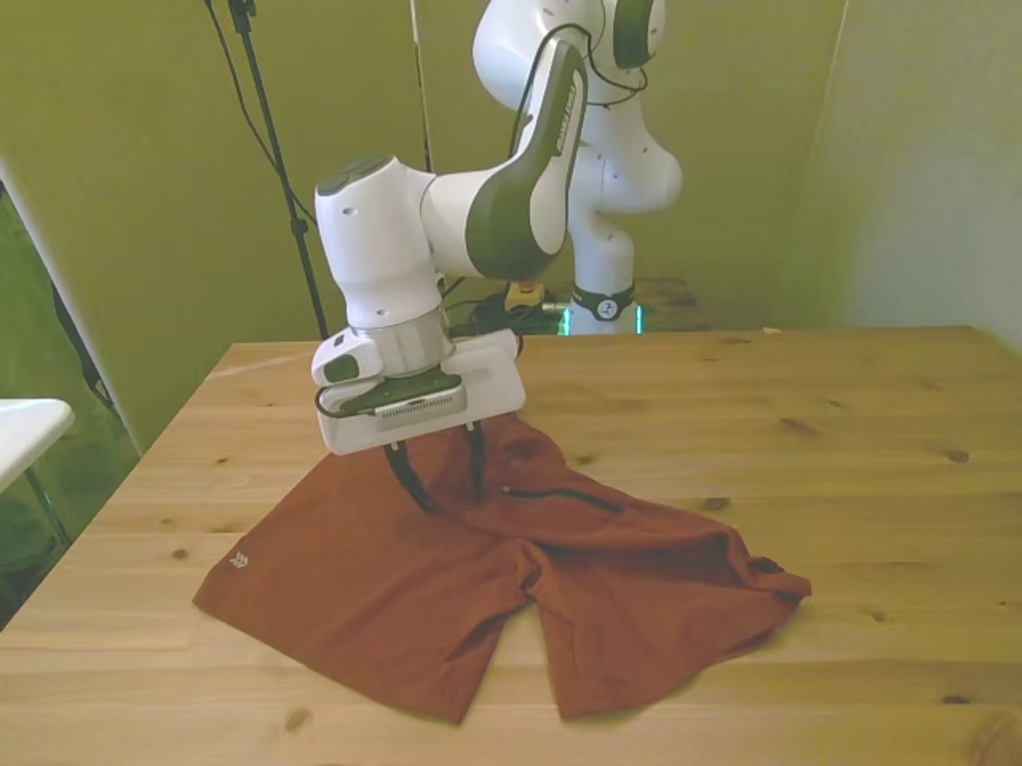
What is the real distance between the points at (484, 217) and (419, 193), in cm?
8.3
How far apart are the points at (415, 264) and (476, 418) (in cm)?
17.2
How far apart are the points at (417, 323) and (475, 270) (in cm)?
7.2
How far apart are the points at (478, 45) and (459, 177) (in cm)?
18.5
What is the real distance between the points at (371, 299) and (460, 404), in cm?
13.9
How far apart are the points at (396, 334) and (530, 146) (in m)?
0.20
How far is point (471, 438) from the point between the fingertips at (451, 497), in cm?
8.1
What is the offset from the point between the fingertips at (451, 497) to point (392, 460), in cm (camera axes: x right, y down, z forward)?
-5.5, -4.5, -4.3
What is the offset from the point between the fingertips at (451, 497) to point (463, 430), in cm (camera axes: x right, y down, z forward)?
1.7, -7.5, -4.4
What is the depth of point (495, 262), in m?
0.52
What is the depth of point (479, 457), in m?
0.64
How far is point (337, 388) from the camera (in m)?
0.56
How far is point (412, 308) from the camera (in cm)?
53.3
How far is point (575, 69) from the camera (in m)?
0.59
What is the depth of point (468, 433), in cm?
62.4
